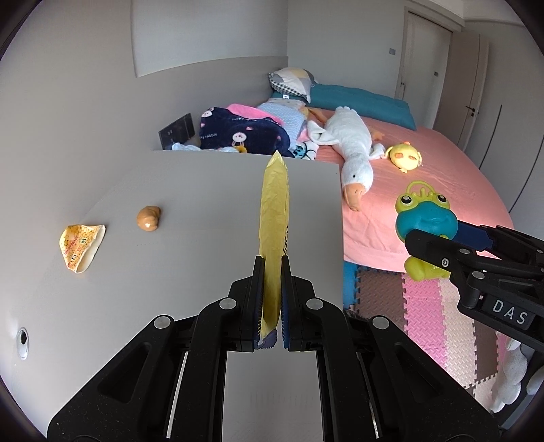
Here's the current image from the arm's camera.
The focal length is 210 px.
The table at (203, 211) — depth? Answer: Maybe 32.3 cm.
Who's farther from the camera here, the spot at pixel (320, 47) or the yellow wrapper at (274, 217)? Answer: The spot at pixel (320, 47) is further.
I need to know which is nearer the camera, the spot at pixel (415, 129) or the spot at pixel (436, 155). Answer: I'd say the spot at pixel (436, 155).
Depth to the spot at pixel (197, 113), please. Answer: Somewhere near 68.0 cm.
